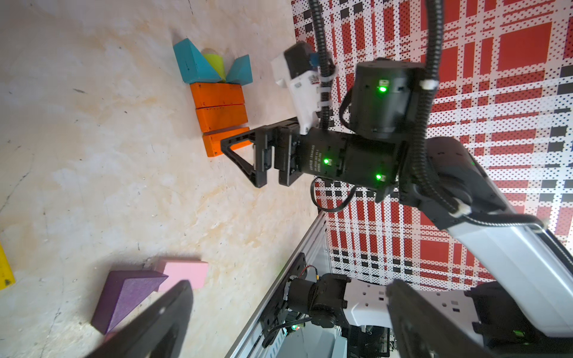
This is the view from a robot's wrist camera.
Compute the lateral displacement of the orange block located at column 212, row 95 from the center of the fingertips. Answer in m. No need to be exact. Reply in plain English. Answer: For the orange block located at column 212, row 95: 0.10 meters to the left.
What distance along the pointing axis separates the jaws from the orange block located at column 212, row 95 (m)? No need to be exact. Tell me briefly. Answer: About 0.23 meters along the axis.
